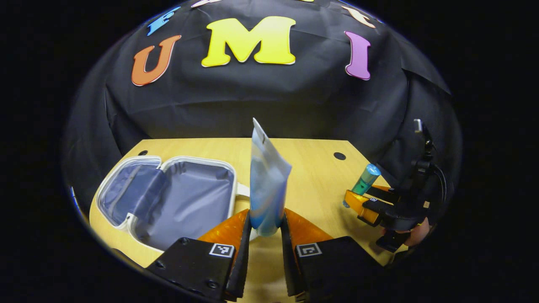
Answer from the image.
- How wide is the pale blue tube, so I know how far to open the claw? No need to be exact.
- 0.03 meters
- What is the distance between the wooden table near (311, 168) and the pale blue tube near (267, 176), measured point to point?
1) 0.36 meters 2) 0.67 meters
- 1
